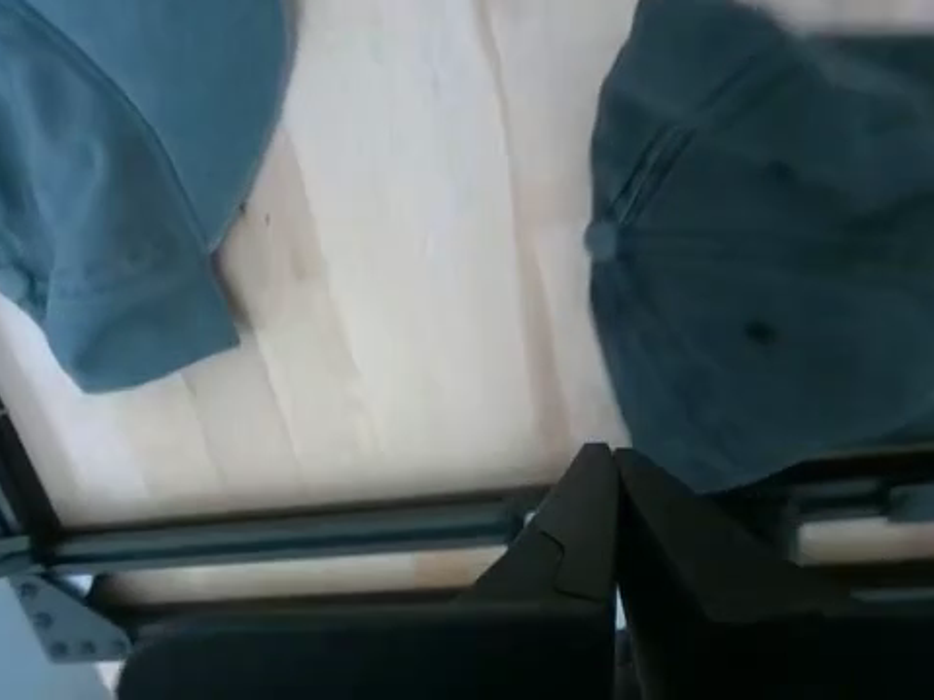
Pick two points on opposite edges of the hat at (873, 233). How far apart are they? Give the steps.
Actual size ~ 14.5 cm
Edges: (873, 37), (873, 444)
Size in the image = 444 - 37 = 407 px
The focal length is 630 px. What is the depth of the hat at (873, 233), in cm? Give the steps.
Distance = focal length * actual size / size in the image = 630 * 14.5 / 407 = 22.4 cm
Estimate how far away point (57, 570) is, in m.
0.347
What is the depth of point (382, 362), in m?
0.297
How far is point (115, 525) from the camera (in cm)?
35.5
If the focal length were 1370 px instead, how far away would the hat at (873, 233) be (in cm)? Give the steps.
Distance = focal length * actual size / size in the image = 1370 * 14.5 / 407 = 48.8 cm
